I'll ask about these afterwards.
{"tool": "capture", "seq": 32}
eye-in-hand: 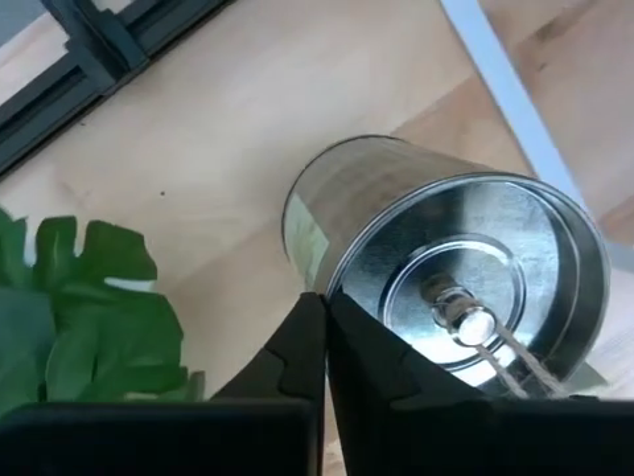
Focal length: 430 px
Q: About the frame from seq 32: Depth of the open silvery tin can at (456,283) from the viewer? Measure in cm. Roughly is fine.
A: About 13 cm
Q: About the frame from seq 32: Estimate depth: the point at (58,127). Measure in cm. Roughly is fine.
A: About 19 cm
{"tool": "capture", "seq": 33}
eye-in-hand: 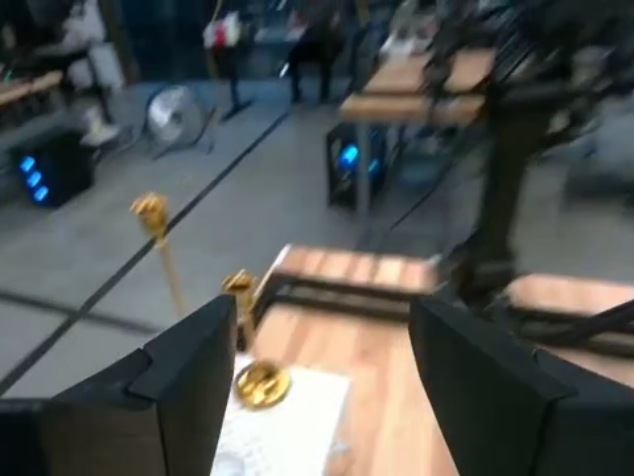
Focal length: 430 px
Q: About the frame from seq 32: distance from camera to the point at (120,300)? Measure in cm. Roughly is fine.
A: About 12 cm
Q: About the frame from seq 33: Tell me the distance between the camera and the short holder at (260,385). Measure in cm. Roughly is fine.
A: About 51 cm
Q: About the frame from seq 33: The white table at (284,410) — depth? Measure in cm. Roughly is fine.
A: About 50 cm
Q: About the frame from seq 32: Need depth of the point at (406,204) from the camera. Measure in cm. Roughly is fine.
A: About 11 cm
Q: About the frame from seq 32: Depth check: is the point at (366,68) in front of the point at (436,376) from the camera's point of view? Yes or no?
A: No
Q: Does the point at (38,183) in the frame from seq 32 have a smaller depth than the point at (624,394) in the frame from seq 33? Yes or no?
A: No
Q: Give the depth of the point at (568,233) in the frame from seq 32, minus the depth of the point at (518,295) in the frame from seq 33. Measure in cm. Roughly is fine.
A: -78 cm
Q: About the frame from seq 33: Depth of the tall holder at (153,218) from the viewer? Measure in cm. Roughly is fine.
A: About 42 cm
